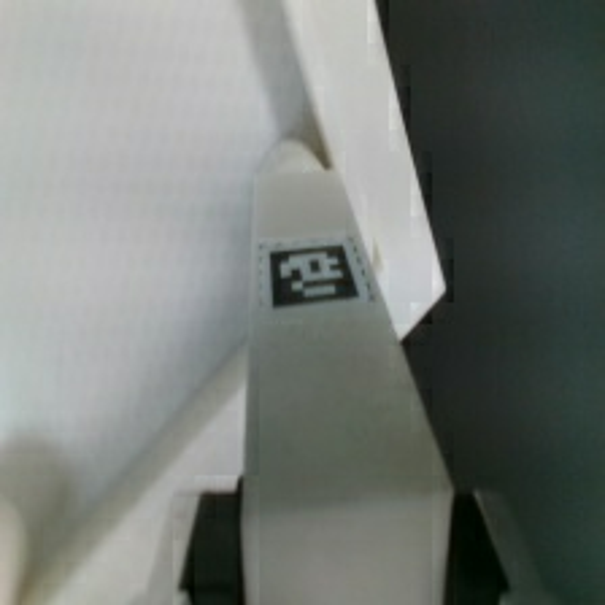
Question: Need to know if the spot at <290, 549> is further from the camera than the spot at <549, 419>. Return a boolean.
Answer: false

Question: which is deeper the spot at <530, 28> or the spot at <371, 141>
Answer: spot at <530, 28>

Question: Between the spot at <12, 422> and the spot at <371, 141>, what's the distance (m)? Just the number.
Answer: 0.169

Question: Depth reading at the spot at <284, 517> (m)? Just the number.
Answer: 0.066

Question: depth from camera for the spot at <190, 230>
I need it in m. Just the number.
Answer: 0.184

